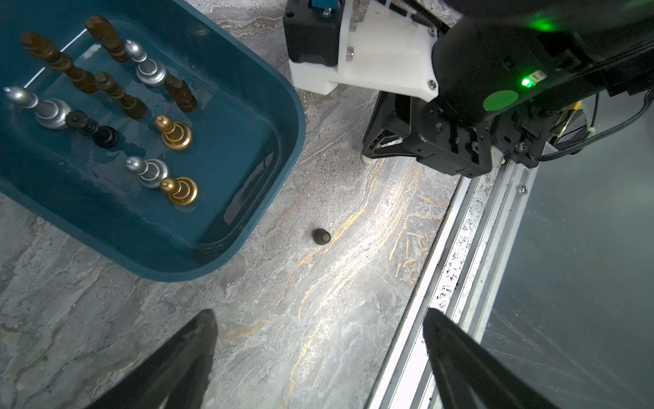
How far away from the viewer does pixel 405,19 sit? roughly 13.3 centimeters
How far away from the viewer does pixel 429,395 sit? roughly 23.0 centimeters
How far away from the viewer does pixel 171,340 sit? roughly 7.5 centimeters
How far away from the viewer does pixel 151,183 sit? roughly 19.8 centimeters
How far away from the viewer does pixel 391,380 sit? roughly 22.5 centimeters
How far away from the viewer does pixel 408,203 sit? roughly 25.6 centimeters
